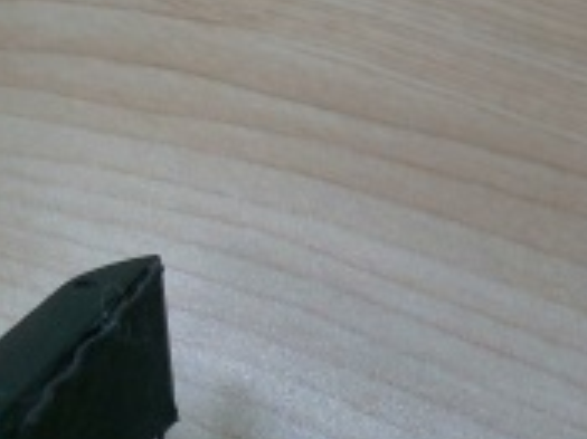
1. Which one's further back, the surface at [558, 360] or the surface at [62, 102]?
The surface at [62, 102].
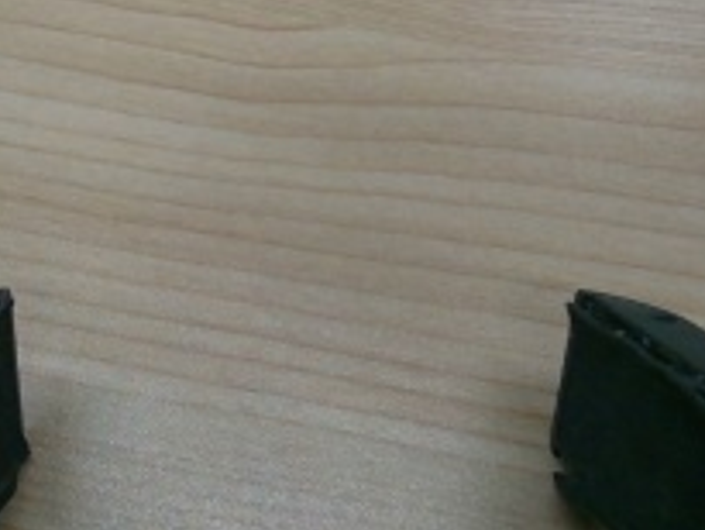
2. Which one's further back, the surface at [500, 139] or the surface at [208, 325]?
The surface at [500, 139].
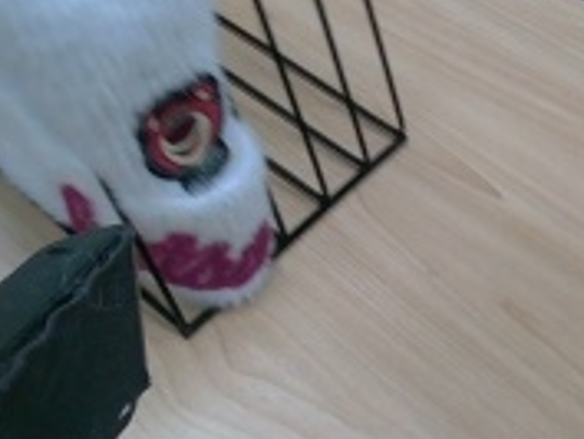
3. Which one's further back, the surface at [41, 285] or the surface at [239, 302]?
The surface at [239, 302].
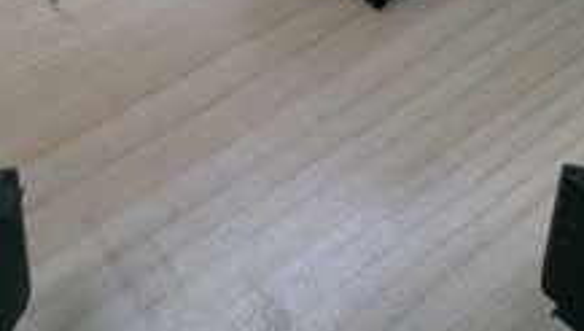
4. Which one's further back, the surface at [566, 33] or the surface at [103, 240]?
The surface at [566, 33].
